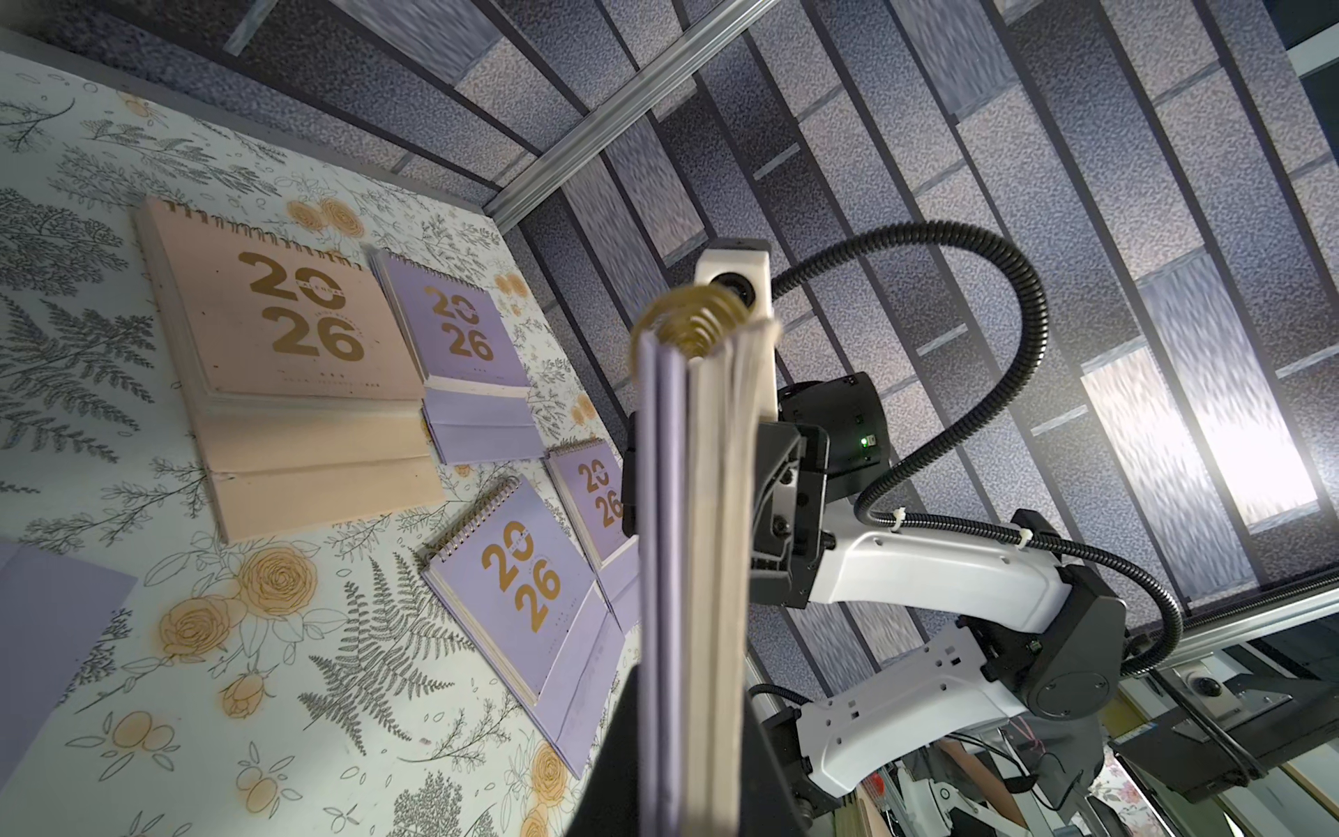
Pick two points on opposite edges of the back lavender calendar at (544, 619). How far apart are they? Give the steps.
Actual span ≈ 21.6 cm
Edges: (469, 520), (605, 699)
Apparent span = sqrt((605 - 469)^2 + (699 - 520)^2) = 225 px
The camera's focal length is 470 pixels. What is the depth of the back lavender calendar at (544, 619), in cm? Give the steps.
Depth = focal length * actual span / apparent span = 470 * 21.6 / 225 = 45.1 cm
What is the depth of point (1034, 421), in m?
0.67
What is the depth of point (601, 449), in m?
0.67
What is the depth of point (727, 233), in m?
0.72
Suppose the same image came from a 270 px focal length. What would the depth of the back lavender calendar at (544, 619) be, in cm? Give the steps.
Depth = focal length * actual span / apparent span = 270 * 21.6 / 225 = 25.9 cm
